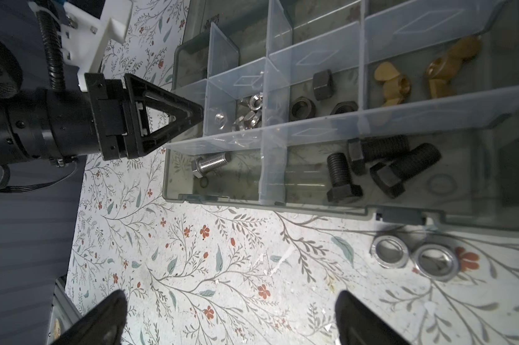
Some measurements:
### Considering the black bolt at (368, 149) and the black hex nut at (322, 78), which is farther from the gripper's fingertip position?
black hex nut

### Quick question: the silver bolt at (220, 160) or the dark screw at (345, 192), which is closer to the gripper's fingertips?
dark screw

